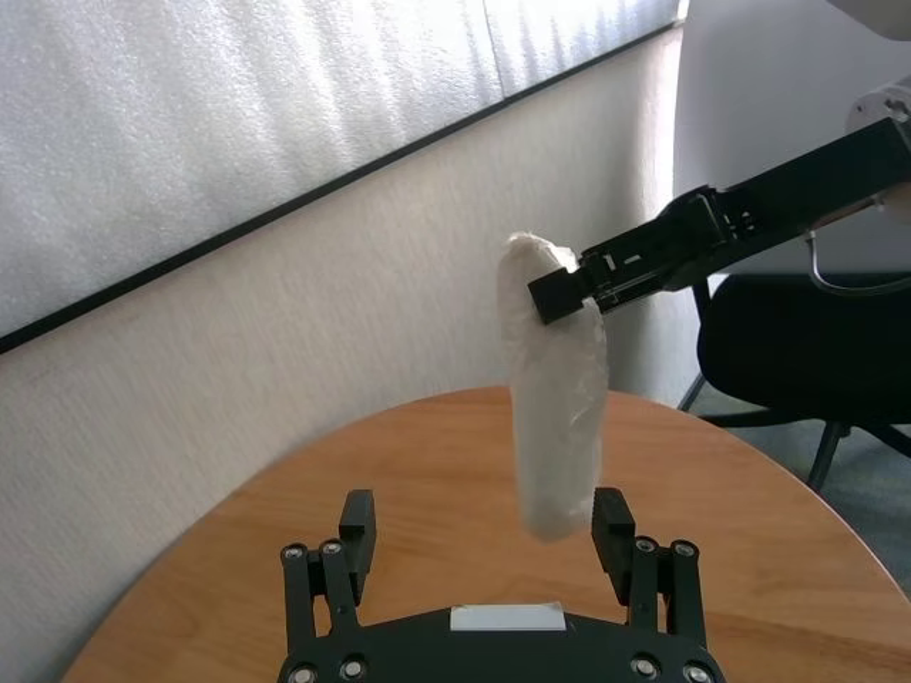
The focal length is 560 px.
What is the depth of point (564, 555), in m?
0.410
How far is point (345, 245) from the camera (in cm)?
66.7
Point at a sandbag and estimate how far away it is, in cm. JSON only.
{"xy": [558, 413], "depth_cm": 22.6}
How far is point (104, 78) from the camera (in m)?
0.445
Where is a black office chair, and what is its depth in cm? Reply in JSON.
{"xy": [797, 357], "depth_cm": 98.9}
